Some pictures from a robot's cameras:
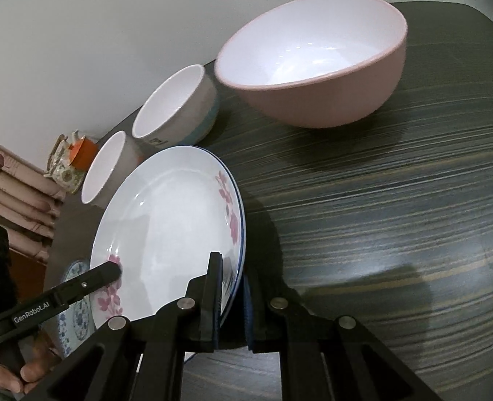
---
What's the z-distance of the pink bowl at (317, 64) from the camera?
17.2 cm
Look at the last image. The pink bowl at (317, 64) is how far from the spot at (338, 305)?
19.5 cm
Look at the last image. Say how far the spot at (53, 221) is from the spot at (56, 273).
57.8 cm
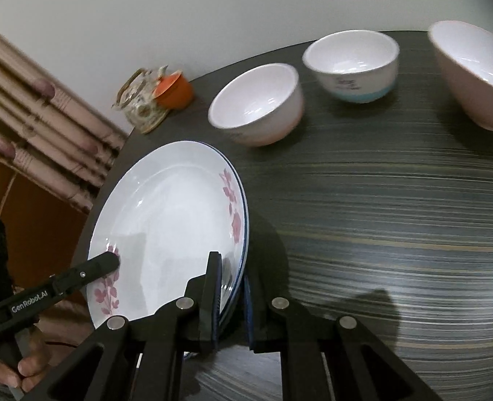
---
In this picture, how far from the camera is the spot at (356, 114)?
21.6 cm
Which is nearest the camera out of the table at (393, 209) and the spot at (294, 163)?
The table at (393, 209)
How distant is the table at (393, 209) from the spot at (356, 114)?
11.8 cm
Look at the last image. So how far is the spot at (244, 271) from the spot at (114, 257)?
13.3 cm
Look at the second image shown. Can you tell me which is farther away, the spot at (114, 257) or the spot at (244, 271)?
The spot at (114, 257)
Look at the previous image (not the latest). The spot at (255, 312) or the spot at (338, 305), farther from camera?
The spot at (338, 305)
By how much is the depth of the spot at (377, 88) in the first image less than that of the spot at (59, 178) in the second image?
56.2 cm
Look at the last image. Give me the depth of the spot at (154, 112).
44.8 cm
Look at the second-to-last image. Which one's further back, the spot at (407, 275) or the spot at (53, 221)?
The spot at (53, 221)
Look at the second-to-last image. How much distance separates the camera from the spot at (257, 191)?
18.2 cm
